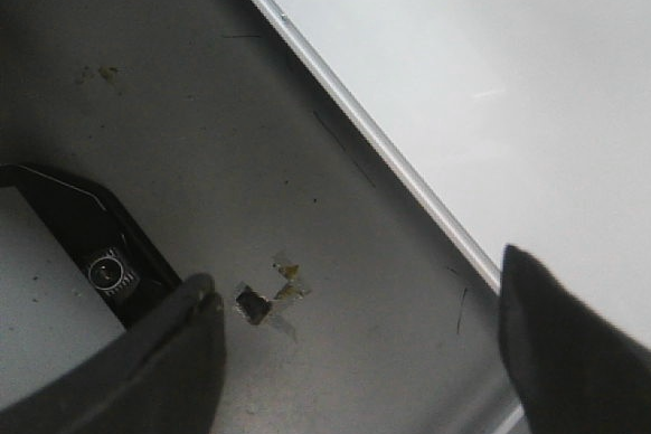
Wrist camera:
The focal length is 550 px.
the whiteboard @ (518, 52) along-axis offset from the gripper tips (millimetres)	247
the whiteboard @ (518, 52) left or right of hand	right
